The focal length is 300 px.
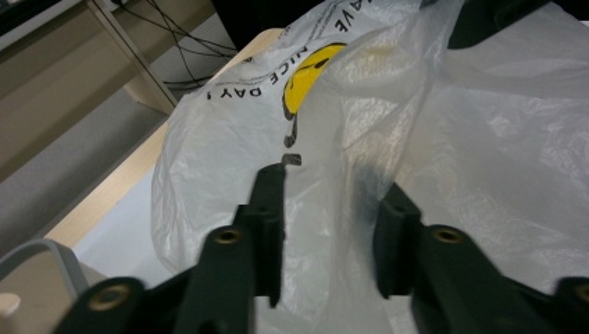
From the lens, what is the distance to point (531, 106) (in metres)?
0.244

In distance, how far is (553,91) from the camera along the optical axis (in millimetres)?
244

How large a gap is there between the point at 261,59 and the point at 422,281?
0.997 ft

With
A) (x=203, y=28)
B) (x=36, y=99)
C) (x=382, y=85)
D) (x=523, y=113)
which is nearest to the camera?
(x=382, y=85)

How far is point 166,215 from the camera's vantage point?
21.4 centimetres

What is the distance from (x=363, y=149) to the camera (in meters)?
0.103

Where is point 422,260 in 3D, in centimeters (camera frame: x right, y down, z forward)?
(2.8, 2.0, 6.6)

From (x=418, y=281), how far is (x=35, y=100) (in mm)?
1584

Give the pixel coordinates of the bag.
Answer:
[488,139]

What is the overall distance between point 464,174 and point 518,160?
4.1 centimetres

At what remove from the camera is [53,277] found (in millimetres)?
237

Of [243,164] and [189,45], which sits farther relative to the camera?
[189,45]

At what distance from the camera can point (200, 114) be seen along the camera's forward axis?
25.7 cm

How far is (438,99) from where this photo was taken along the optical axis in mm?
274

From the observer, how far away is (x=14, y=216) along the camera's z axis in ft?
5.302

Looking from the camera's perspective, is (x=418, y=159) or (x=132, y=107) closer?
(x=418, y=159)

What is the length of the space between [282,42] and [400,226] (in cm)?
29.4

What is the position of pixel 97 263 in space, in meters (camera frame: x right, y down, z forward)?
(-0.201, 0.098, 0.306)
